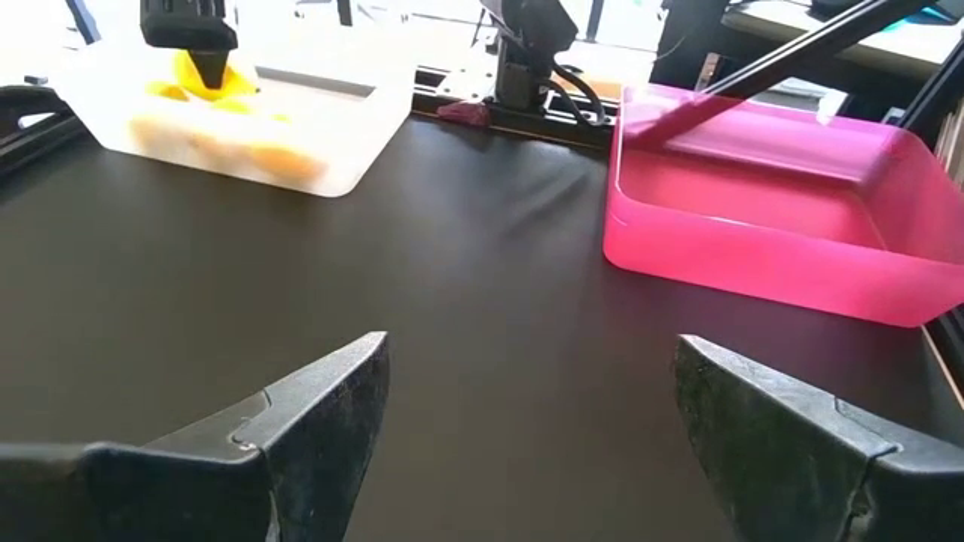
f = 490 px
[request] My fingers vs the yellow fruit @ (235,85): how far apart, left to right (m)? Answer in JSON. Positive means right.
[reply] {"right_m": -0.230}
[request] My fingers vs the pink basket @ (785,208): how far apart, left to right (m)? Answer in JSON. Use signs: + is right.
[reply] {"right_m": 0.259}
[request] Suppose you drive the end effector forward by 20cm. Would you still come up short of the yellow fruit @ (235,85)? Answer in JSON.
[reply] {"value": true}
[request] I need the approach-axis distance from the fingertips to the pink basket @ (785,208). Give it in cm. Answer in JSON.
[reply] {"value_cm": 33.6}
